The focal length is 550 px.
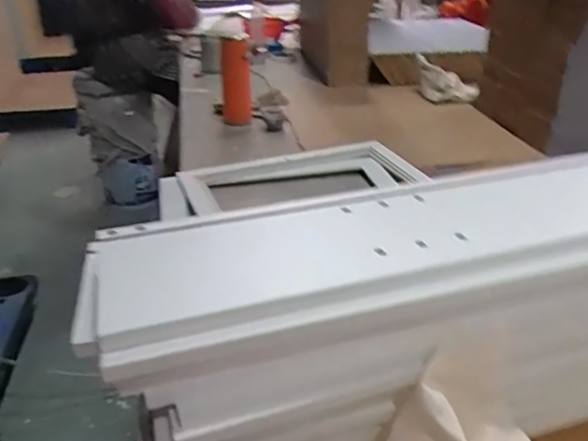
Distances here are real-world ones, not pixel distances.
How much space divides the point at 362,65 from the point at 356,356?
4.317 feet

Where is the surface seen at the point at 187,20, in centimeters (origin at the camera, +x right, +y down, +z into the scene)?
(-43.8, -82.8, 228.7)

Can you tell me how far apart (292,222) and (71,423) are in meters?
1.350

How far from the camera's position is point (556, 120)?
1106mm

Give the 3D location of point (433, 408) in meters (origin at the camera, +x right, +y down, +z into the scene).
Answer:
(0.097, 0.131, 0.375)

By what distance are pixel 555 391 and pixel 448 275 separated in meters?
0.180

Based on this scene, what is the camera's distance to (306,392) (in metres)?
0.363

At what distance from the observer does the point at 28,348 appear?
1.583 metres

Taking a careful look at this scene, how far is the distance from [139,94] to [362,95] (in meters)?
0.971

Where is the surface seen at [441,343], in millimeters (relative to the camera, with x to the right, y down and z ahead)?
(103, 86, 377)

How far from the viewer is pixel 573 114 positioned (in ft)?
3.554

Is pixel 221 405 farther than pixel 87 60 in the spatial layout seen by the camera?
No

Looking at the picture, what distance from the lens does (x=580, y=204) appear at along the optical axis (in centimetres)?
42.9

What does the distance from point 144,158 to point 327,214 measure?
1949mm

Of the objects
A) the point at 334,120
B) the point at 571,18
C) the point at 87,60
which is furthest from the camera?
the point at 87,60

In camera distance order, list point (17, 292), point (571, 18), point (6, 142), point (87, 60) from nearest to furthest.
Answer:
point (571, 18)
point (17, 292)
point (87, 60)
point (6, 142)

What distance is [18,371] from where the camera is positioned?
1543 mm

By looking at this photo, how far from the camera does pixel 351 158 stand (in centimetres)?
104.9

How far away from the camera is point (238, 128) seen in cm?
127.0

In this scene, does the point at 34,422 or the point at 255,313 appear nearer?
the point at 255,313

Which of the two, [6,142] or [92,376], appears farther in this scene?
[6,142]

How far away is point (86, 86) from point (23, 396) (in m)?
1.036

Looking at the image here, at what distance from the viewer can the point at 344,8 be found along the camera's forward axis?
1.475 meters
